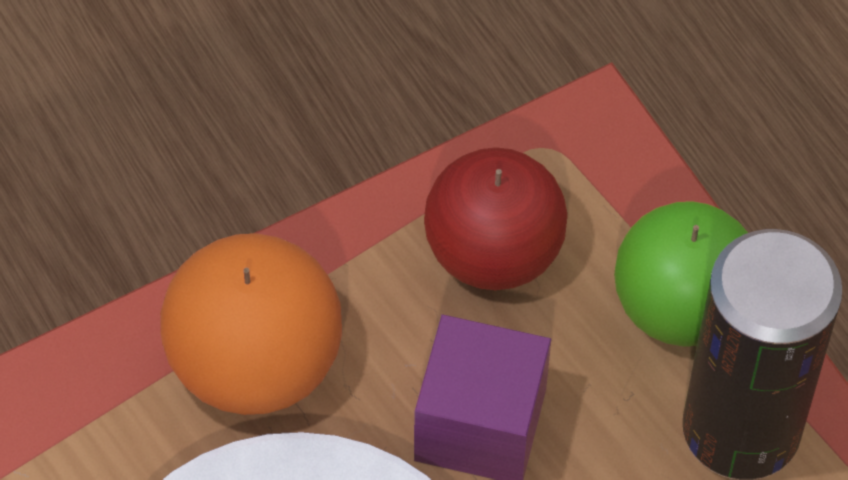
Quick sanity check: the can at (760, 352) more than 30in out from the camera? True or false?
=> true
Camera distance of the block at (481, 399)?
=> 45.3in
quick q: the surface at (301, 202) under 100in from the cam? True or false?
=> true
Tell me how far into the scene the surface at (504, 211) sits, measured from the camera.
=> 46.8in
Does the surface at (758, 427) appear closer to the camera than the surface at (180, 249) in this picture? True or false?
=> true
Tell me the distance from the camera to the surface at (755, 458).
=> 45.8in
